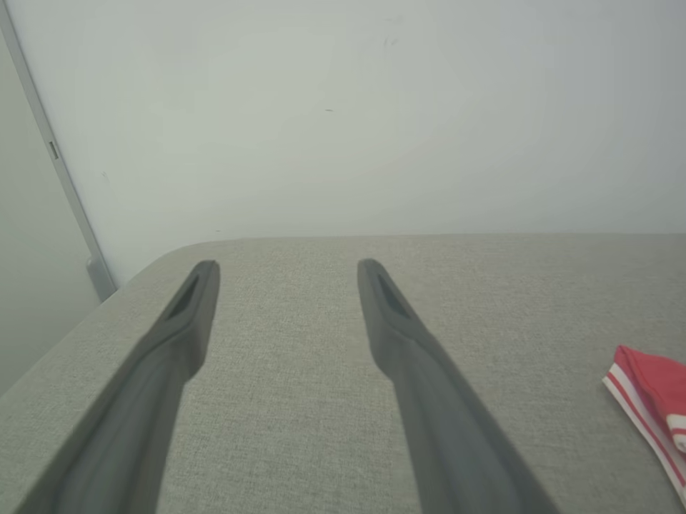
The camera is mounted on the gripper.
1. So which is further, the spot at pixel (x=151, y=256) or the spot at pixel (x=176, y=476)?
spot at pixel (x=151, y=256)
2. Tell me how far it is between the spot at pixel (x=490, y=198) and the spot at pixel (x=546, y=432). Report lengths in centimeters.
49.7
3. How far away does the spot at pixel (x=657, y=397) sit from the point where this was shot, in centimeters?
22.2
